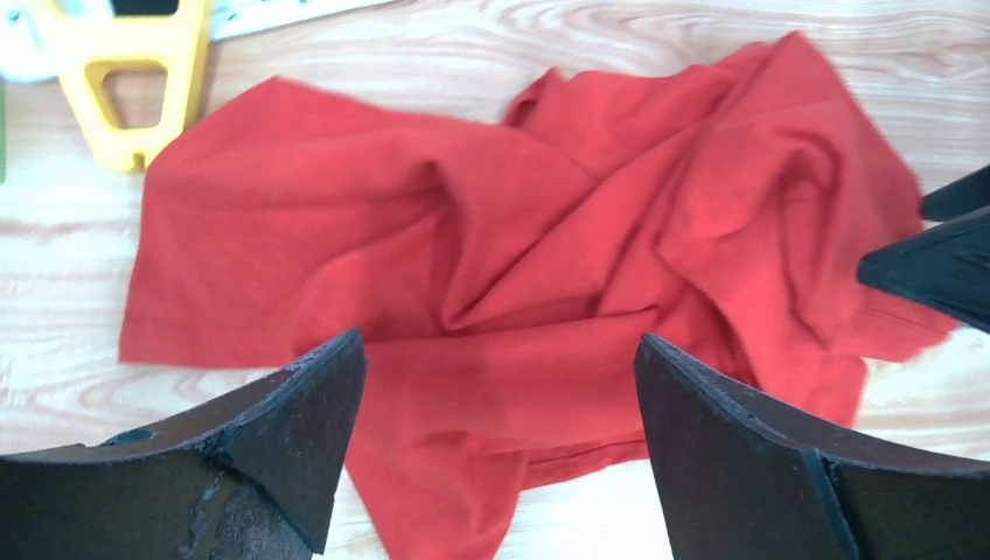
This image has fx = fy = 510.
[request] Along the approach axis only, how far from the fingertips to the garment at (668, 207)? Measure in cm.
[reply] 11.2
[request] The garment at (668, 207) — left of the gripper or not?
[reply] No.
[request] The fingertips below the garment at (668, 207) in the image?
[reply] Yes.
